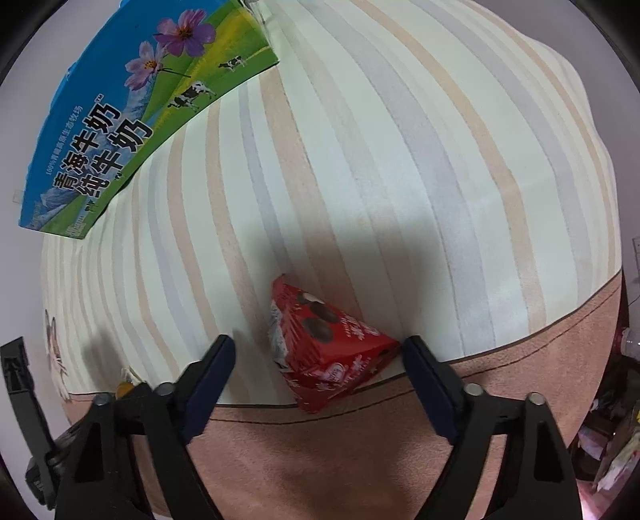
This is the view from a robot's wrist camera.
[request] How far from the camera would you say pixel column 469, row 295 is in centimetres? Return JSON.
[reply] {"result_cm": 9.6}
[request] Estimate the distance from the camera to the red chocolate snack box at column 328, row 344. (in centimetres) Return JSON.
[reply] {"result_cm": 8.7}
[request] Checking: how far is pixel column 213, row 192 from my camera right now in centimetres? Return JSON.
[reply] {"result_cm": 13.2}
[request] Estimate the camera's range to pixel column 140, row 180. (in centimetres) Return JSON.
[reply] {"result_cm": 15.7}
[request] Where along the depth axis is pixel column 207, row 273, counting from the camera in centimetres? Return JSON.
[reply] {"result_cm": 13.1}
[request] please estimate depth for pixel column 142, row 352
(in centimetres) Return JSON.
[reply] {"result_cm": 15.1}
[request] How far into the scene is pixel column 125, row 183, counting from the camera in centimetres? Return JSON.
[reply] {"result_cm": 16.7}
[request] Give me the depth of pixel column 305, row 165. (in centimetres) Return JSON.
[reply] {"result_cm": 11.7}
